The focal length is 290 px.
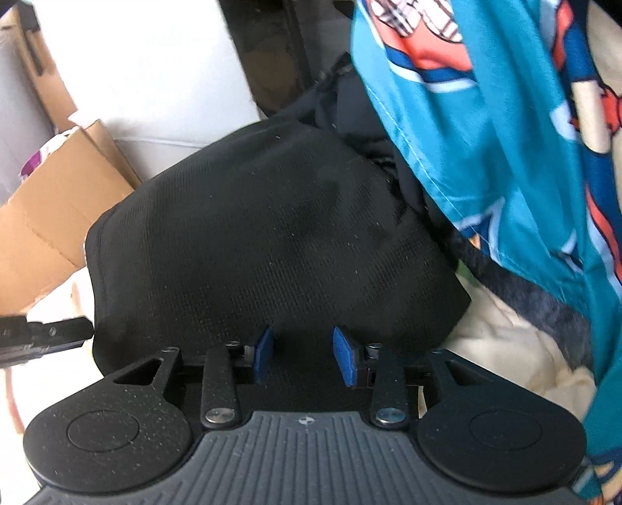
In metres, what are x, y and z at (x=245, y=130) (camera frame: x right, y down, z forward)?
(-0.077, -0.163, 0.320)

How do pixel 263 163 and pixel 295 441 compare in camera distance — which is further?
pixel 263 163

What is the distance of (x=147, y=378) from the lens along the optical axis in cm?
7.2

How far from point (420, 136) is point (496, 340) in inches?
6.19

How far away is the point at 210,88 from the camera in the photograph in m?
0.327

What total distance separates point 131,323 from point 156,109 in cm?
31.1

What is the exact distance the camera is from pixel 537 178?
0.395 feet

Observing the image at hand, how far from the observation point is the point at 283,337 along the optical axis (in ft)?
0.540

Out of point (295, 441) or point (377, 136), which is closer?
point (295, 441)

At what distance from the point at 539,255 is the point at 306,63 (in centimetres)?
48.5

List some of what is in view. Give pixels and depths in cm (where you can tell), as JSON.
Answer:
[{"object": "blue cartoon-print garment", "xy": [485, 116], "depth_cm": 13.8}, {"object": "cardboard box", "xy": [51, 217]}]

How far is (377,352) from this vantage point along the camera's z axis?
0.305ft

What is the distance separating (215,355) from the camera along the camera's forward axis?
87 millimetres

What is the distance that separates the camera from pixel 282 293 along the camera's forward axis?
0.179m

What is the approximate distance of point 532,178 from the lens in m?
0.123

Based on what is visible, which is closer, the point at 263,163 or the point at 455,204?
the point at 455,204

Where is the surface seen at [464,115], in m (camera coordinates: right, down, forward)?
(0.099, -0.094, 0.147)

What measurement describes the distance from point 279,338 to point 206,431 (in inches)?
4.51
